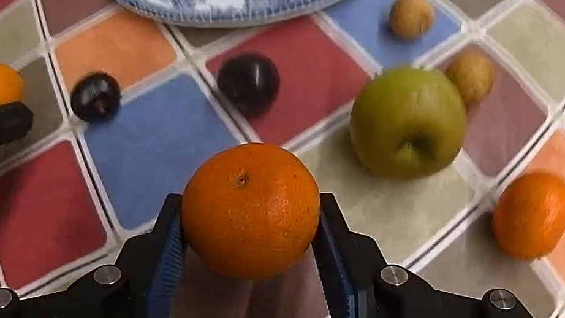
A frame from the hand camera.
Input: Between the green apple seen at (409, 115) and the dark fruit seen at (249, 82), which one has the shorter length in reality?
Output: dark fruit
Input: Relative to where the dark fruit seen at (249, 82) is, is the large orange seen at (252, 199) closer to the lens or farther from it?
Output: closer
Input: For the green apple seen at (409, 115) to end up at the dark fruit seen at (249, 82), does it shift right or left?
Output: left
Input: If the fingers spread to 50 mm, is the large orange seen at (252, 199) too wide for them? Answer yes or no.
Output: No.
